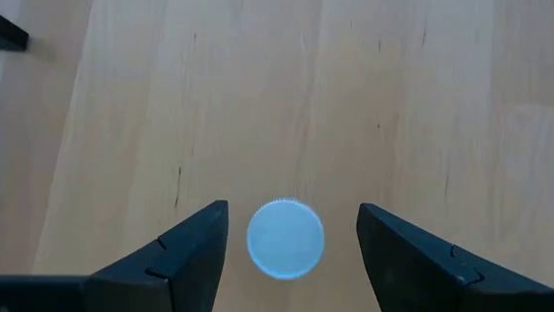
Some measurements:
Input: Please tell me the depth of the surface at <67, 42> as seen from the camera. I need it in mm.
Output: 189mm
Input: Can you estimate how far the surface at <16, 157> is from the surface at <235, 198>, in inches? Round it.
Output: 5in
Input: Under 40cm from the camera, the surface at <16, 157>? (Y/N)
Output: Y
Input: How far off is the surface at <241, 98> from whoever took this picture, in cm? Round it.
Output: 18cm
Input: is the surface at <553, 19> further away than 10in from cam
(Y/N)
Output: N
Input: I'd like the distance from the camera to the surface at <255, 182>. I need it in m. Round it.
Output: 0.17m
